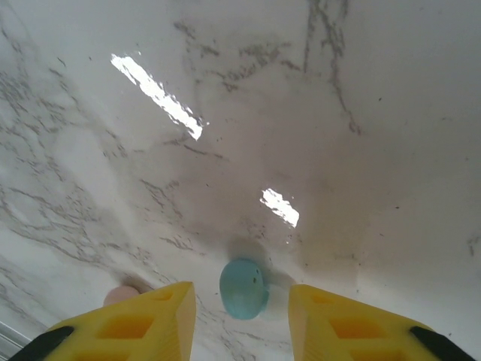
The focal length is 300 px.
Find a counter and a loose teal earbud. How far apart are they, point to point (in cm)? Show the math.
Counter: pixel (316, 113), depth ≈ 7.4 cm
Loose teal earbud: pixel (243, 288), depth ≈ 9.5 cm
Difference across the image ≈ 5.4 cm
Depth difference = 9.5 − 7.4 = 2.1 cm
Straight-line distance = √(difference across the image² + depth difference²) = √(5.4² + 2.1²) = 5.8 cm
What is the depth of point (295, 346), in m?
0.08
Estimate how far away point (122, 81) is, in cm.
8.1
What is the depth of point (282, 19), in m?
0.07
